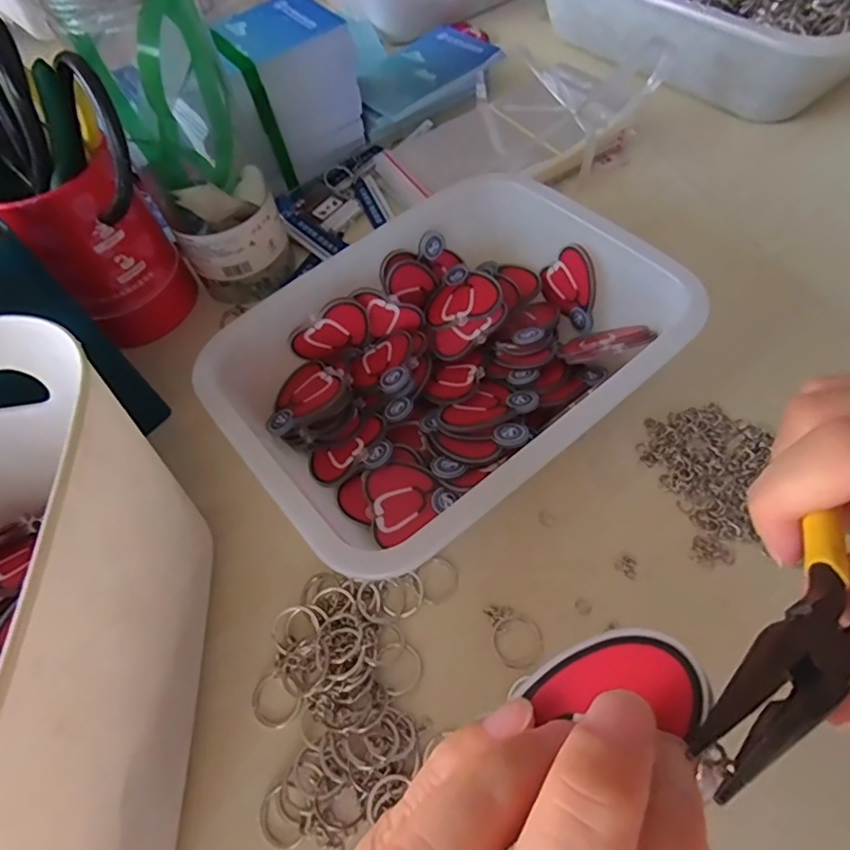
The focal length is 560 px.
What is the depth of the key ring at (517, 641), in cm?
27.9
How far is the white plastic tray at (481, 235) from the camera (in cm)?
33.3
